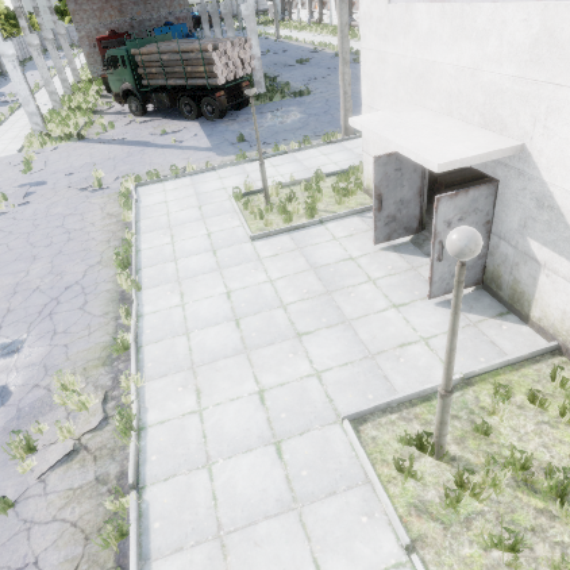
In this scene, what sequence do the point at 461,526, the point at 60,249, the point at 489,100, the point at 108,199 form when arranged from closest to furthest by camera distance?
the point at 461,526
the point at 489,100
the point at 60,249
the point at 108,199

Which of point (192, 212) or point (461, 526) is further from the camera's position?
point (192, 212)

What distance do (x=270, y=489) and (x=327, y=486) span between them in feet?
2.47

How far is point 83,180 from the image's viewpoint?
55.5ft

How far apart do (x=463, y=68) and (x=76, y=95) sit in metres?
35.5

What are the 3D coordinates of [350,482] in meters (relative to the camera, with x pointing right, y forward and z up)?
(0.85, 5.81, -2.58)

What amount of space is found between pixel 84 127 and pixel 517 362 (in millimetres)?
24594

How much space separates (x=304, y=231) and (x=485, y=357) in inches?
223

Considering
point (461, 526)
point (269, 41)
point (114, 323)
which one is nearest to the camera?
point (461, 526)

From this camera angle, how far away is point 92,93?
110ft

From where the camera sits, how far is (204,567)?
519 cm

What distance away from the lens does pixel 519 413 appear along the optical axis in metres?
6.34

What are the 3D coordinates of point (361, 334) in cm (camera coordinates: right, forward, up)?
(140, 803, -89)

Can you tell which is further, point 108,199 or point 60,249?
point 108,199

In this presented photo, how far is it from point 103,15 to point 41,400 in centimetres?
4233

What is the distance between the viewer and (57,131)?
2459 centimetres

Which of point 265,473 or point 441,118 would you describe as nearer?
point 265,473

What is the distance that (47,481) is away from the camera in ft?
20.8

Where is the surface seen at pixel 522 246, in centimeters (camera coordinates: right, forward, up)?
(397, 729, 66)

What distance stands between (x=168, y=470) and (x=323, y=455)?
2219 millimetres

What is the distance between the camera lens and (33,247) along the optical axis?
12.6 meters

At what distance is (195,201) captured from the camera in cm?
1391

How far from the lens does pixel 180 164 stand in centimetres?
1719
